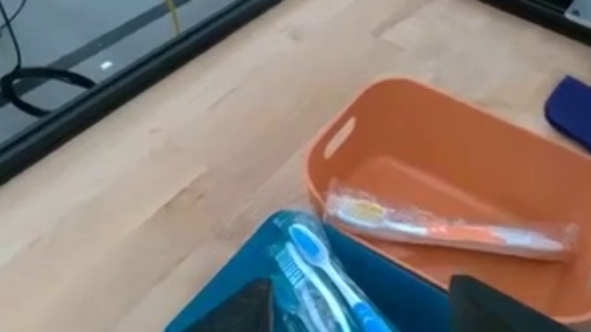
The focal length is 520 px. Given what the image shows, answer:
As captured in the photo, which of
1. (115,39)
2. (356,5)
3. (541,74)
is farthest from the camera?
(115,39)

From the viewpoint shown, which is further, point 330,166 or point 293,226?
point 330,166

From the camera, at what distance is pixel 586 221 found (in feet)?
1.188

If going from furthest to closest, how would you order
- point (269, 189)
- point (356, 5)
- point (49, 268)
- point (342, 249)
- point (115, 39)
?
point (115, 39), point (356, 5), point (269, 189), point (49, 268), point (342, 249)

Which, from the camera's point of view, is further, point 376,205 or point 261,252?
point 376,205

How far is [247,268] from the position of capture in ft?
0.974

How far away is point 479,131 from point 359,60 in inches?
7.91

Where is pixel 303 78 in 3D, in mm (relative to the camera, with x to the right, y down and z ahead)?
(9, -87, 530)

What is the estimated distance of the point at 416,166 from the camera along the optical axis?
1.412 ft

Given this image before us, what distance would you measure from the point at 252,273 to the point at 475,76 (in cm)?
36.9

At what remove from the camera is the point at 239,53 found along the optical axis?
1.800 ft

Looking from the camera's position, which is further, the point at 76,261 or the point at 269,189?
the point at 269,189

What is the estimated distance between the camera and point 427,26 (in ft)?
2.009

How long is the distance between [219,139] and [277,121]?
0.187 ft

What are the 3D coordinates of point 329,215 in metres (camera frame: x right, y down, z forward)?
(0.022, 0.032, 0.334)

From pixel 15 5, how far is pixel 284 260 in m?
2.164

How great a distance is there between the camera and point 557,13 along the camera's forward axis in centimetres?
62.0

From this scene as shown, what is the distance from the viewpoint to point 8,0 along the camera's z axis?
82.10 inches

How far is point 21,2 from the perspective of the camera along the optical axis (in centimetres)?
208.4

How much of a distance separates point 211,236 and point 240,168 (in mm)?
72

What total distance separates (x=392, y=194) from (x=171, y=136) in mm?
195

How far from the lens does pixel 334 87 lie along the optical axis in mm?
524

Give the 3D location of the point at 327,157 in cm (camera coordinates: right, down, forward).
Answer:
(2.4, -0.6, 38.7)
